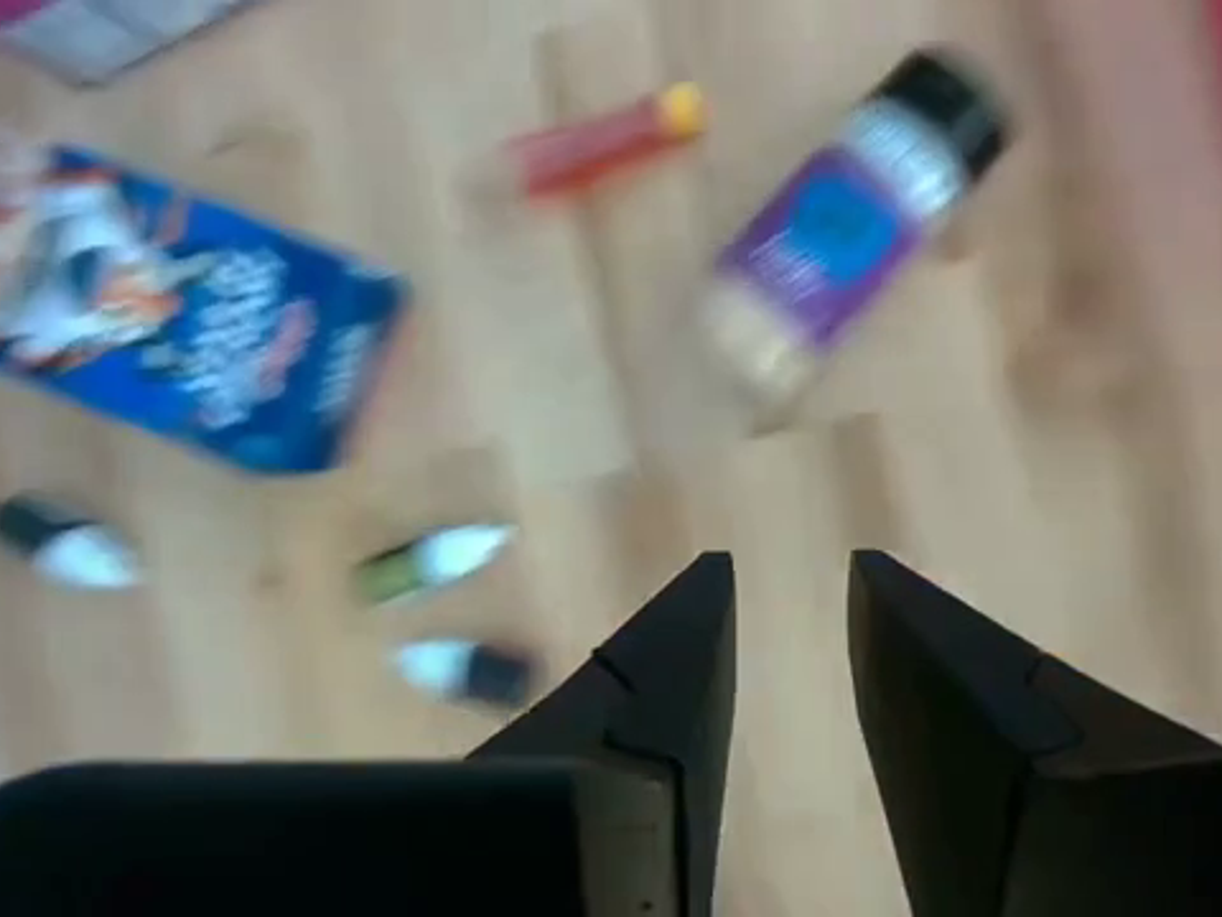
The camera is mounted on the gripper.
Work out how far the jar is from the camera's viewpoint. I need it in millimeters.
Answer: 239
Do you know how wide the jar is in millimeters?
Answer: 43
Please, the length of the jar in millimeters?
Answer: 112
